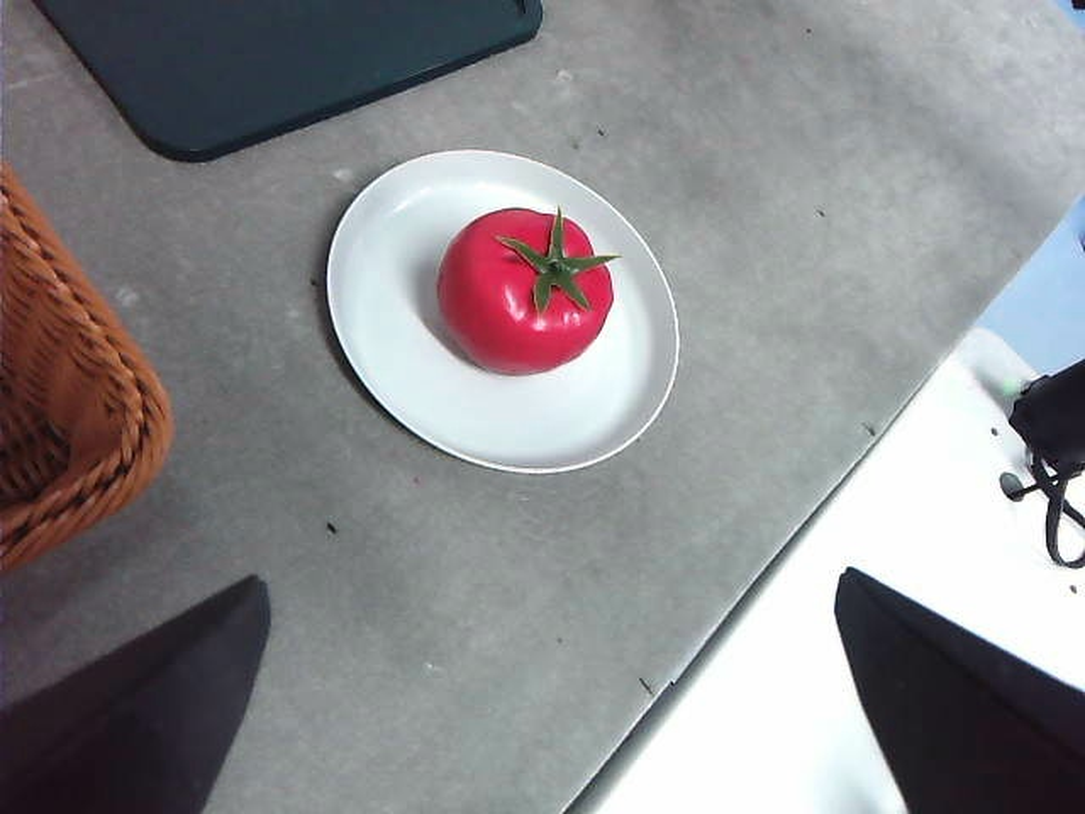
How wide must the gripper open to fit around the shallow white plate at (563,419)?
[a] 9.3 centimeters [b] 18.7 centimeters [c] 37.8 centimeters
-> b
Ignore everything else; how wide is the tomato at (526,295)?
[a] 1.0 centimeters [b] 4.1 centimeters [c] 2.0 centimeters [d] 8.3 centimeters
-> d
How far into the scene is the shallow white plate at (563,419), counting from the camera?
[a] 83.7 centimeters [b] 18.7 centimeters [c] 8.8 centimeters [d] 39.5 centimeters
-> d
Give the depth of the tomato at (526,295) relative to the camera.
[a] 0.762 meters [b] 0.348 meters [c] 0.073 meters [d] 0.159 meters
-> b
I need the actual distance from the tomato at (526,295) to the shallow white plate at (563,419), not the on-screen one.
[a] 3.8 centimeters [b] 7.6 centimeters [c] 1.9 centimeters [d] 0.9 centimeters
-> b
